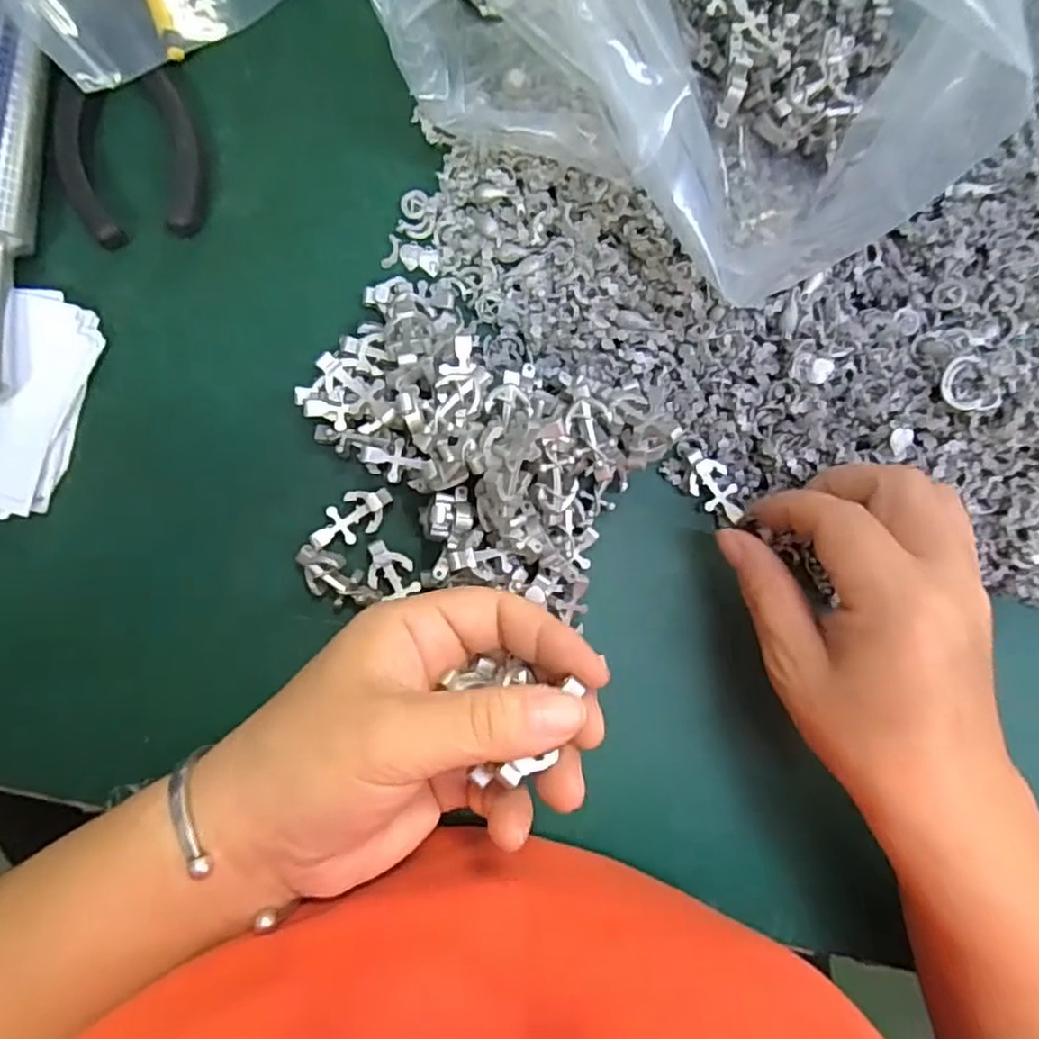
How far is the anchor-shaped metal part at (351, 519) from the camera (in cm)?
27.2
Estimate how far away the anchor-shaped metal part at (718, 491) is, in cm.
28.7
